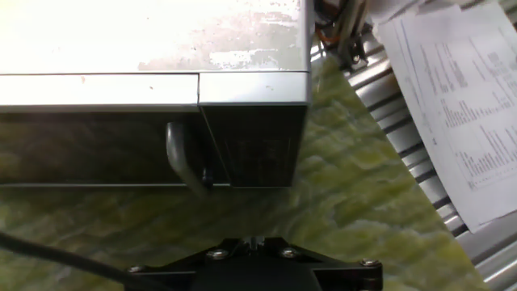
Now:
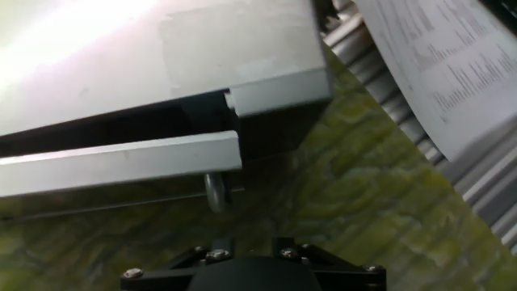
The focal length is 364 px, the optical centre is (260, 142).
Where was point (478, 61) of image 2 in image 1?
[515, 130]
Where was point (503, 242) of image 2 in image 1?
out of view
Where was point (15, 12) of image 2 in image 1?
out of view
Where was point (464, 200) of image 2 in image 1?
[481, 279]
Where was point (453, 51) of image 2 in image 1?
[489, 114]
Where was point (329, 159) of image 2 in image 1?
[334, 203]
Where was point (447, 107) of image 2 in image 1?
[475, 172]
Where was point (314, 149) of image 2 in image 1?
[320, 189]
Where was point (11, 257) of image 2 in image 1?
out of view
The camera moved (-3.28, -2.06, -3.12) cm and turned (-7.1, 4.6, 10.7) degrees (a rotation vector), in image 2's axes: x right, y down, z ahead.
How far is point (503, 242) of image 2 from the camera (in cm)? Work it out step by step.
Same point in image 1: out of view, so can't triangulate
Estimated depth ≈ 51.7 cm
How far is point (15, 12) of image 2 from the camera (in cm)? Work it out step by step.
Same point in image 1: out of view, so can't triangulate
Estimated depth ≈ 27.8 cm
